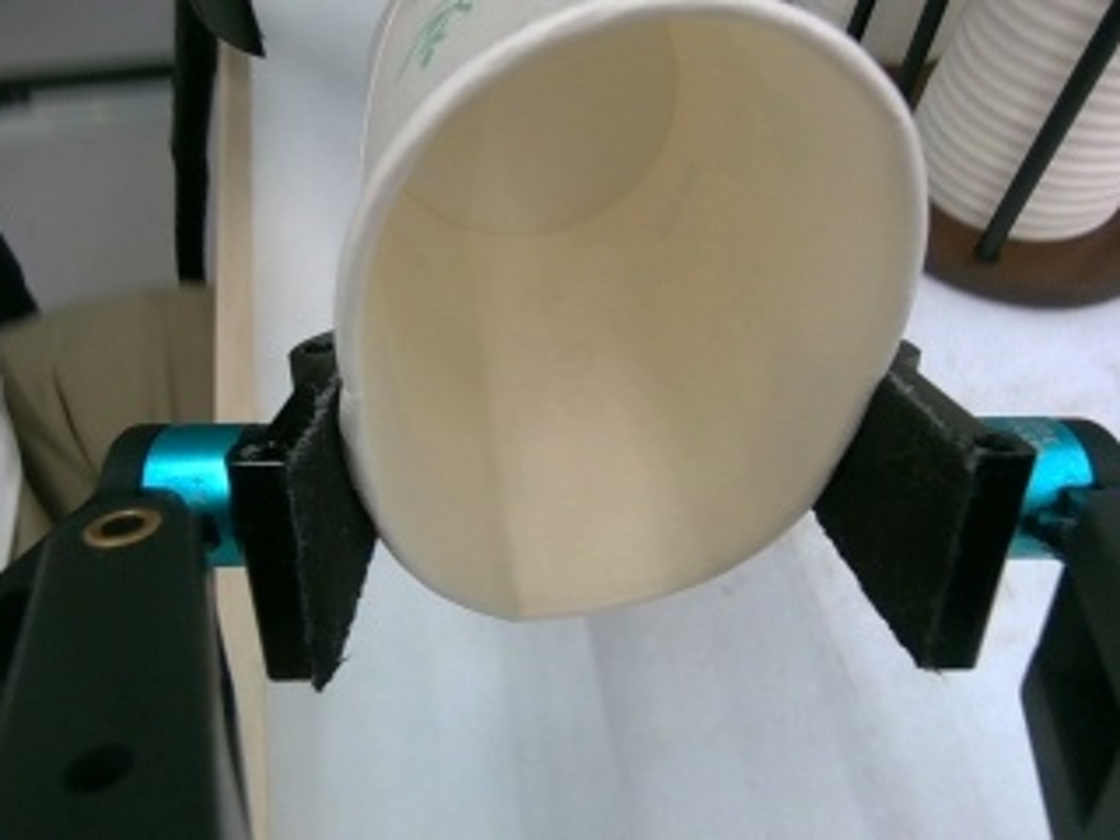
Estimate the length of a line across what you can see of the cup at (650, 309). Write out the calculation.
Real size ≈ 6.1 cm
Opposite edges: (337, 309), (908, 309)
Apparent size = 908 − 337 = 571 px
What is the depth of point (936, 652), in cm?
8.3
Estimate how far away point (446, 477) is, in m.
0.099
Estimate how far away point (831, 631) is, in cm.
19.3
